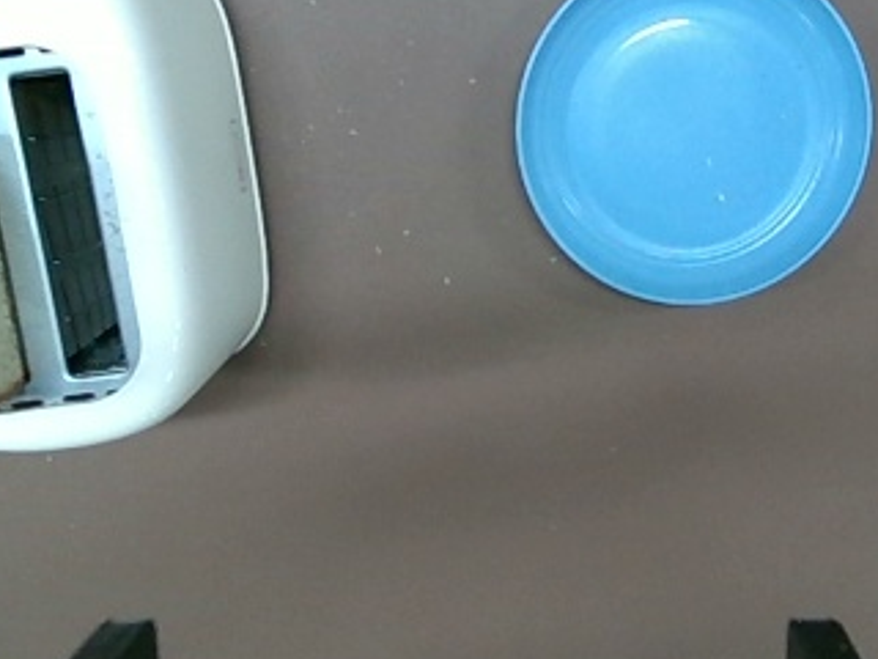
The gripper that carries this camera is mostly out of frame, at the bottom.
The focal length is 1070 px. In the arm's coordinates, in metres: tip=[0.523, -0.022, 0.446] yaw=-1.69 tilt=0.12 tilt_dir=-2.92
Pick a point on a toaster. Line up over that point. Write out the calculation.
Toaster: pixel (80, 48)
Spot straight below the gripper: (494, 192)
Gap right in the image ≈ -0.165 m
Gap up in the image ≈ 0.090 m
Image right, in the arm's axes = (cos(yaw), sin(yaw)) = (cos(-1.69), sin(-1.69)) = (-0.119, -0.993)
Image up, in the arm's axes = (-sin(yaw), cos(yaw)) = (0.993, -0.119)
Move = gap right × image right + gap up × image up = -0.165 × (-0.119, -0.993) + 0.090 × (0.993, -0.119) = (0.109, 0.153) m
Target = tip + move = (0.523, -0.022) + (0.109, 0.153) = (0.632, 0.131) m
Length of the move = √(0.109² + 0.153²) = 0.188 m
Already lined up (within 0.02 m)? 0.188 ≥ 0.02, so no
